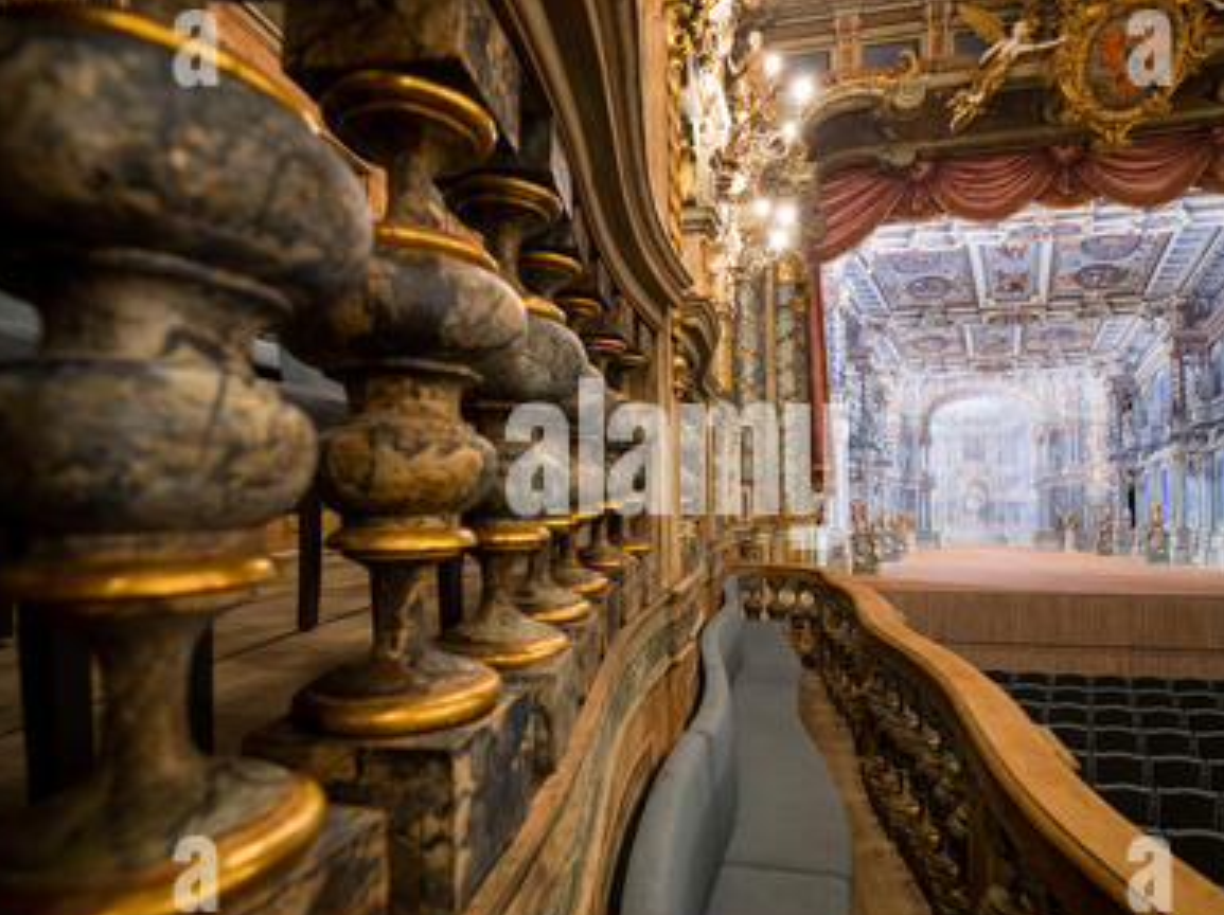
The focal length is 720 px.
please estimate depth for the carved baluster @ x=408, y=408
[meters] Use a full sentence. Seen from the camera, the carved baluster @ x=408, y=408 lies at a depth of 0.604 m.
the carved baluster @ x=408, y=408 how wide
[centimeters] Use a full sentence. The carved baluster @ x=408, y=408 is approximately 15.1 cm in width.
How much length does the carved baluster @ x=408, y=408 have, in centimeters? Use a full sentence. At its longest, the carved baluster @ x=408, y=408 measures roughly 54.0 cm.
